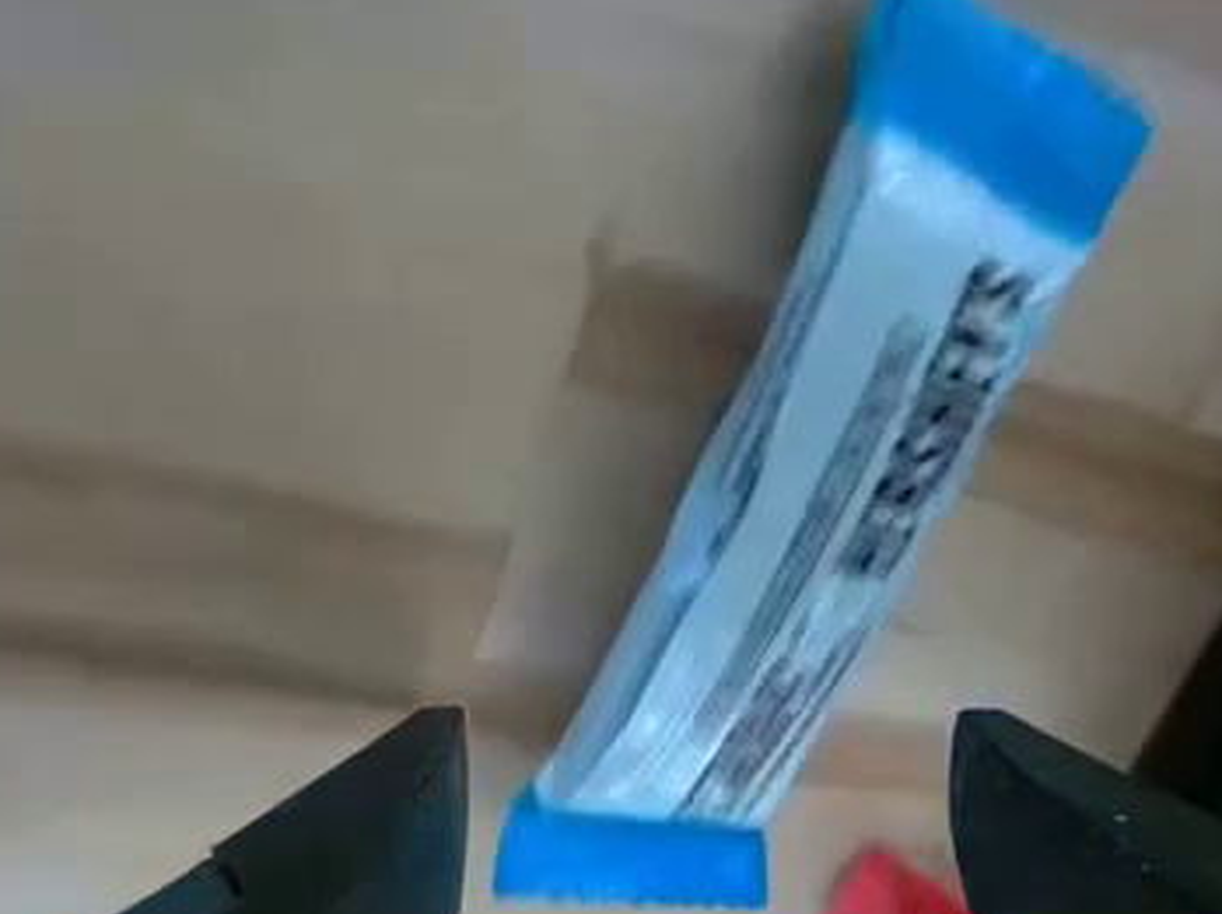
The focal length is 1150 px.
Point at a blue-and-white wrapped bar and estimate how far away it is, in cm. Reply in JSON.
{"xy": [821, 485], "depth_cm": 10.6}
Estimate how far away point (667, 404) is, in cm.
11.0
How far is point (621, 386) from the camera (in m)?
0.108
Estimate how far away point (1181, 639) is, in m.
0.145
